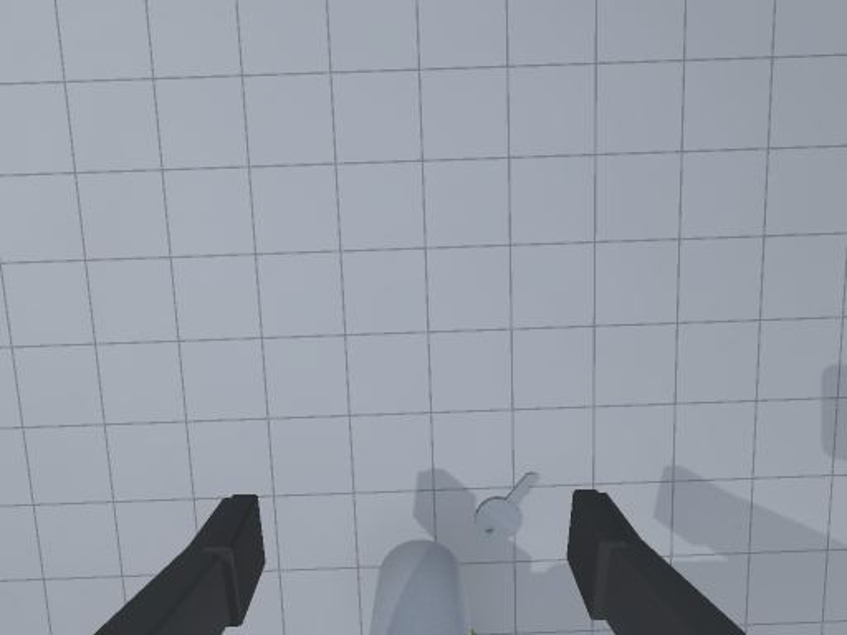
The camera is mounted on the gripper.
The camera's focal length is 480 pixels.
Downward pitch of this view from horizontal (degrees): 83
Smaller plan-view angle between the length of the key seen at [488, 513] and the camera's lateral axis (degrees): 71
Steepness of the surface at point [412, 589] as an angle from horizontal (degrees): 89
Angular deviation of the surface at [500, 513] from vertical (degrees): 90
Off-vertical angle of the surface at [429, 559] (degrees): 1
